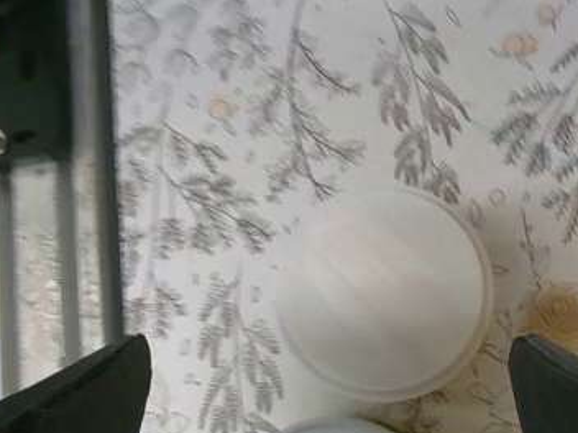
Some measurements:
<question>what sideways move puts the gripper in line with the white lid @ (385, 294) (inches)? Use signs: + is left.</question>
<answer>-0.6</answer>
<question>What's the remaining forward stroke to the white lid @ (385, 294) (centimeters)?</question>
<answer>3.4</answer>
